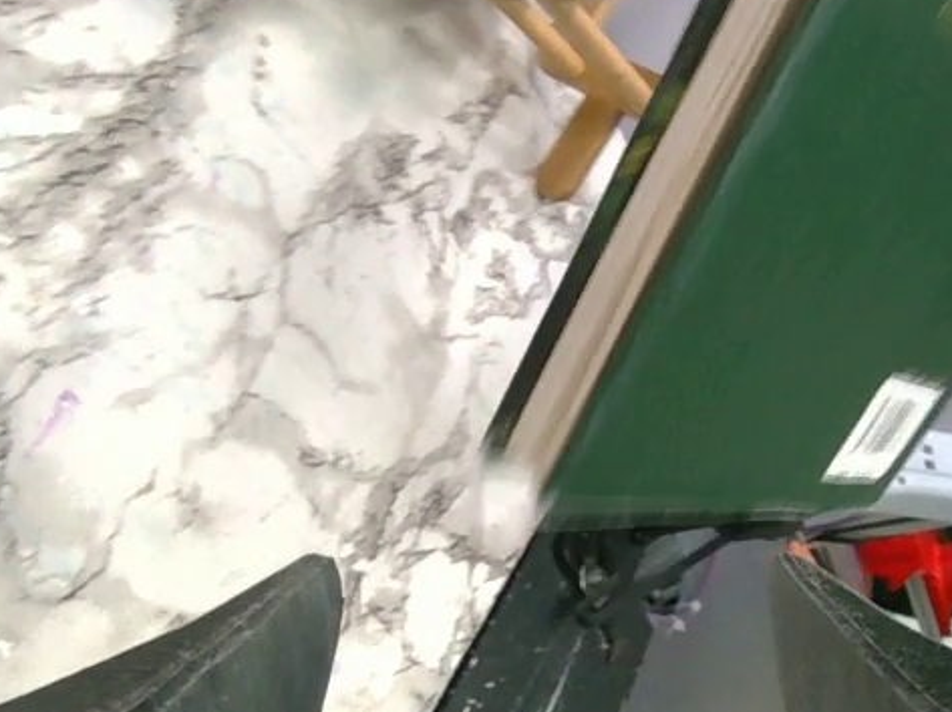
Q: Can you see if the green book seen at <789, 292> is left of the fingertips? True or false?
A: false
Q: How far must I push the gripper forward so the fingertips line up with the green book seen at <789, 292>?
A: roughly 61 mm
